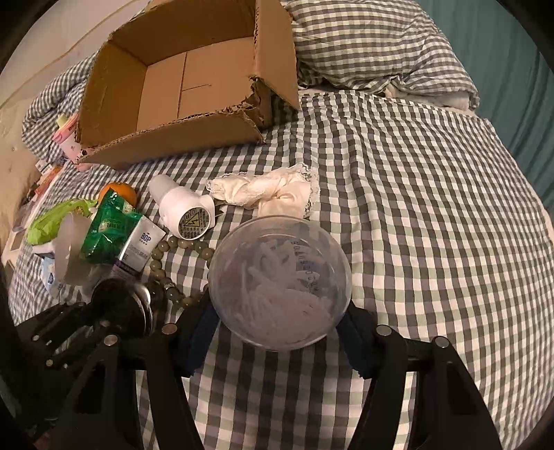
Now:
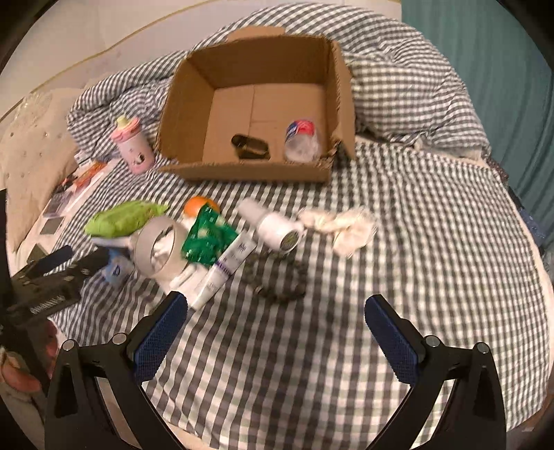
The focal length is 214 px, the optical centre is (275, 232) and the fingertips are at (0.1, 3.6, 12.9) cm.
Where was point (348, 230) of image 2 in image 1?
[276, 198]
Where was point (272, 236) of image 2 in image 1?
[169, 217]
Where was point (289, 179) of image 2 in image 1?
[215, 143]
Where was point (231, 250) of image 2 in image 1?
[132, 243]
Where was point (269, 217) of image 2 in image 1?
[170, 192]
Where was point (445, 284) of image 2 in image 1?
[437, 270]
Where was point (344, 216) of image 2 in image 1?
[267, 178]
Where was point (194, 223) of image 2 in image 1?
[95, 215]
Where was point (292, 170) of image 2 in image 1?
[207, 128]
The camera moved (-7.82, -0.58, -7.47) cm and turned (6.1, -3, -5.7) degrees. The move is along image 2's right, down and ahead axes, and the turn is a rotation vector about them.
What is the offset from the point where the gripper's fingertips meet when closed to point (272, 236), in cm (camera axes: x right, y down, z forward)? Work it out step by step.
Same point in image 1: (169, 217)
Lens distortion: too large to triangulate
Depth by eye: about 24.7 cm
Right of the camera = (x - centre x) * depth / focal length = (272 - 275) * 24.7 / 214 = -0.3 cm
Down from the camera = (y - centre y) * depth / focal length = (236 - 232) * 24.7 / 214 = 0.5 cm
From the fingertips = (right, down, depth) - fingertips = (-0.3, 0.5, 24.7) - (0.1, 3.6, 12.9) = (-0.4, -3.1, 11.8) cm
If I closed now, would that point be between the fingertips? no
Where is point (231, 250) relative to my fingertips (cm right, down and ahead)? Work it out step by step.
Same point in image 1: (132, 243)
Lens distortion: too large to triangulate
Depth by eye: about 25.7 cm
Right of the camera = (x - centre x) * depth / focal length = (231 - 275) * 25.7 / 214 = -5.3 cm
Down from the camera = (y - centre y) * depth / focal length = (250 - 232) * 25.7 / 214 = 2.2 cm
From the fingertips = (right, down, depth) - fingertips = (-5.3, 2.2, 25.7) - (0.1, 3.6, 12.9) = (-5.4, -1.4, 12.8) cm
If I closed now, would that point be between the fingertips? no
